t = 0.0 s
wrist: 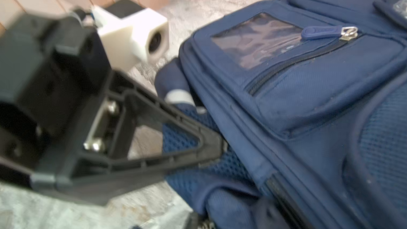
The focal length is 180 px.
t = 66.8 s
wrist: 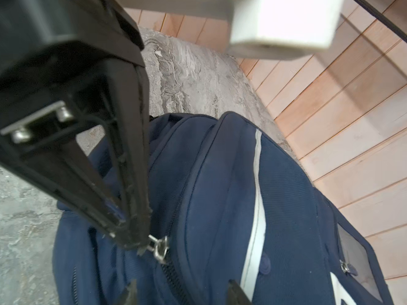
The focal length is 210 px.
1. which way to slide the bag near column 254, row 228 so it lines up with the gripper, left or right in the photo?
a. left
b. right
a.
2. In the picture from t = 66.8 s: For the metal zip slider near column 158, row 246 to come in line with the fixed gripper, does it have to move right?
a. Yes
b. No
a.
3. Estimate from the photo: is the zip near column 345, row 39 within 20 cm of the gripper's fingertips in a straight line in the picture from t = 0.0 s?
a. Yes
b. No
a.
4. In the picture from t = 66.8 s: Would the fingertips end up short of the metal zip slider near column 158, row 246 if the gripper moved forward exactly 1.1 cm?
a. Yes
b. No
a.
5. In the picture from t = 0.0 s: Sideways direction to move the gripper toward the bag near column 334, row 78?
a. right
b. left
a.
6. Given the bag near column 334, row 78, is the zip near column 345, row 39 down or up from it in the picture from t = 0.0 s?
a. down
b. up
b.
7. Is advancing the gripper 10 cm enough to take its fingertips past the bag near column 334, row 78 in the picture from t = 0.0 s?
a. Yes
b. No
a.
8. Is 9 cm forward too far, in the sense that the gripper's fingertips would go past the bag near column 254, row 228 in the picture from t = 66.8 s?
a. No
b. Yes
b.
